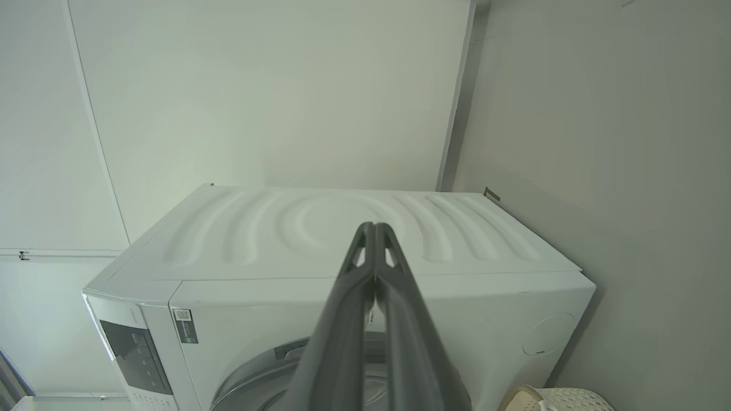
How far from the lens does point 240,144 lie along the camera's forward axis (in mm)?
773

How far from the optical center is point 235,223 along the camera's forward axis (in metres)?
0.490

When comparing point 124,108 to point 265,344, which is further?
point 124,108

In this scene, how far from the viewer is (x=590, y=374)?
0.408 meters

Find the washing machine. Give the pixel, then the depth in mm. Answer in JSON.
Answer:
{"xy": [286, 239], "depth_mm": 459}

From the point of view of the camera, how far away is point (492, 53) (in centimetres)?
73.5

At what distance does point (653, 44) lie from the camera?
0.360 meters

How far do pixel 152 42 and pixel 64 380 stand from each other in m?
1.121

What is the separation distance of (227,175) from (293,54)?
0.377m

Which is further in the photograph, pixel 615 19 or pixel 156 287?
pixel 615 19

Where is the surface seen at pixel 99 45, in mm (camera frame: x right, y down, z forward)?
(-620, -369, 633)

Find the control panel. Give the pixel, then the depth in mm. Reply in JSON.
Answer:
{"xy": [135, 353], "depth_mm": 363}

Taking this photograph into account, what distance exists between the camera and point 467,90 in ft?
2.762

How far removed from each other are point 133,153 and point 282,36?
50.2 cm

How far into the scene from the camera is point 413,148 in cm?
85.3

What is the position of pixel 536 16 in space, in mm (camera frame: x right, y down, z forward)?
(369, -397, 587)

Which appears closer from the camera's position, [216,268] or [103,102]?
[216,268]

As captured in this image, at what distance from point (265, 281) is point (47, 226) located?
2.672 ft

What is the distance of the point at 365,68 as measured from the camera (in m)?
0.747
